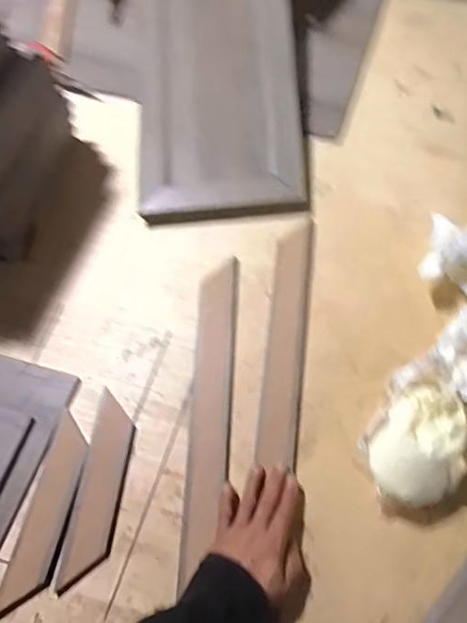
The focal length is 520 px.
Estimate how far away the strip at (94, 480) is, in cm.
59.1
